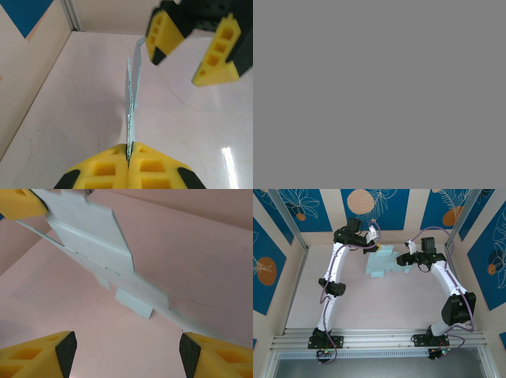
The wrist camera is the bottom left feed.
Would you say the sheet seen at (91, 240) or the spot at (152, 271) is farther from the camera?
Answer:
The spot at (152, 271)
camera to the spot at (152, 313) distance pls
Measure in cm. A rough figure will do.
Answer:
36 cm
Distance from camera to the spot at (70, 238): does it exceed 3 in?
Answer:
Yes
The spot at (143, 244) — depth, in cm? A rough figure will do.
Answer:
46 cm
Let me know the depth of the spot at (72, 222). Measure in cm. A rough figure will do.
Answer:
12 cm
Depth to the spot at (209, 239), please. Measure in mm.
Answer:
397 mm
